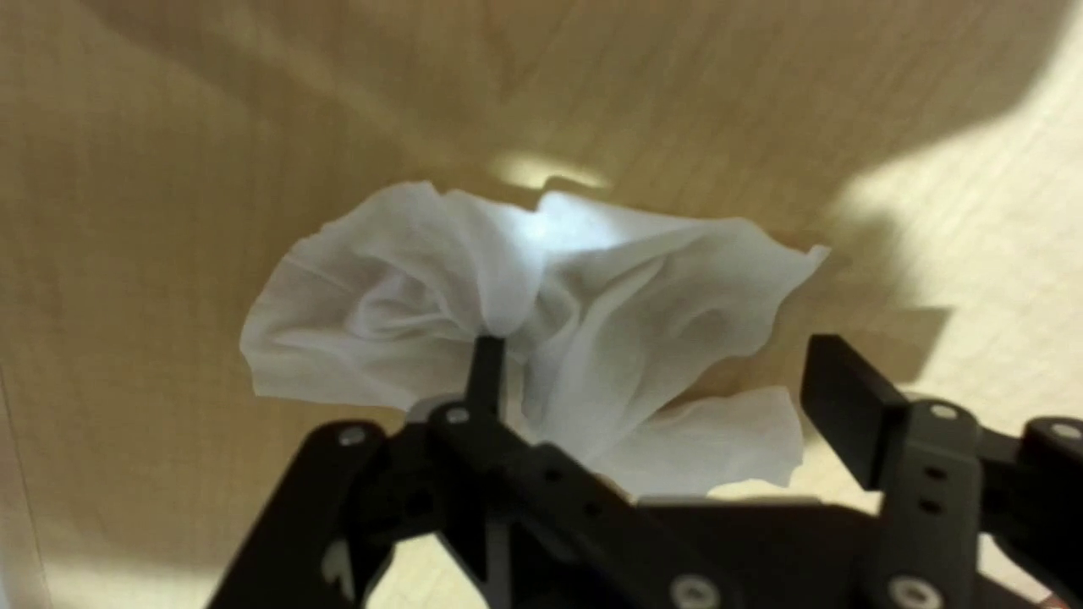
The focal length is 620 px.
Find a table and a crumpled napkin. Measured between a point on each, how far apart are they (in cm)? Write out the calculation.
Table: at (126, 279), depth: about 16.0 cm
Crumpled napkin: at (592, 339), depth: about 15.8 cm
Gap across the image: about 12.1 cm
Depth gap = 16.0 - 15.8 = 0.2 cm
Total distance = sqrt(gap across the image^2 + depth gap^2) = sqrt(12.1^2 + 0.2^2) = 12.1 cm
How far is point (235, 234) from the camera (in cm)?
15.2
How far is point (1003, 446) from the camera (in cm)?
11.9
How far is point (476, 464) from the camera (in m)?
0.101
